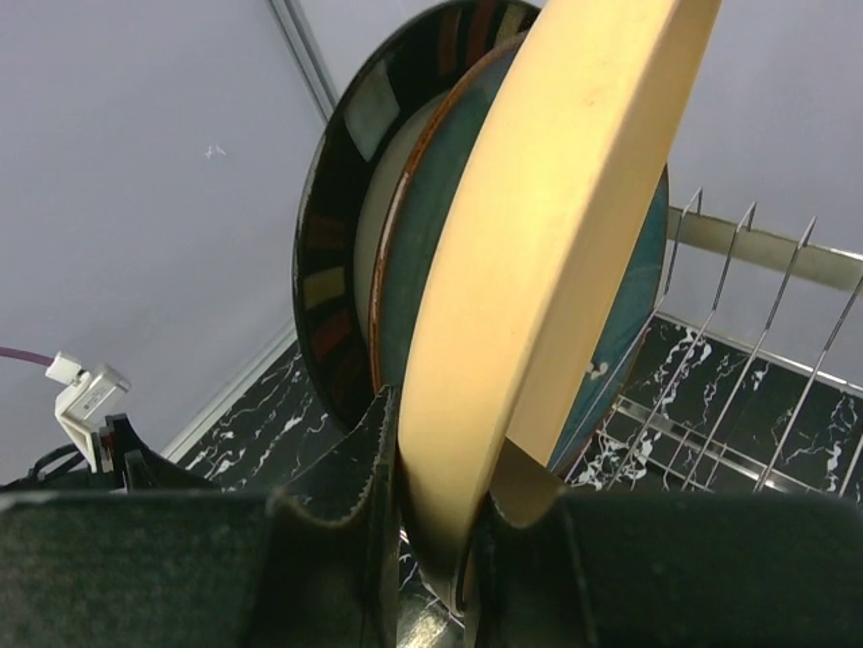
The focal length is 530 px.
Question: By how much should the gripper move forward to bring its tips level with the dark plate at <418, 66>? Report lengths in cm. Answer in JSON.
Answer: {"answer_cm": 12.1}

